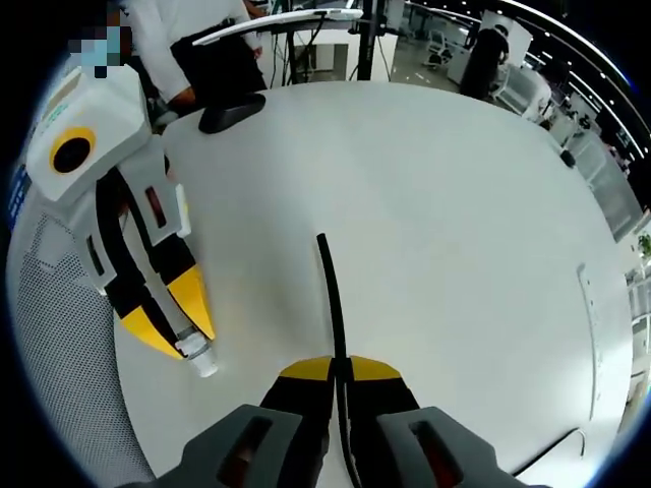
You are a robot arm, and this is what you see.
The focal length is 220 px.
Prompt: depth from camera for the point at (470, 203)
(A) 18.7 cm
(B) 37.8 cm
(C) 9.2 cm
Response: A

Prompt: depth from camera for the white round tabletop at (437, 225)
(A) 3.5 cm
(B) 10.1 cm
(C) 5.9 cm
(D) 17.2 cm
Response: D

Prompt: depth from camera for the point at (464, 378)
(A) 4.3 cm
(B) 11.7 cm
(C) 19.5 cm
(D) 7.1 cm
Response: B

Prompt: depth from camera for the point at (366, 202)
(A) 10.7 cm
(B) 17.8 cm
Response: B

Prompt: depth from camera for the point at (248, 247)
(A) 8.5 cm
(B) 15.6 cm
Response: B

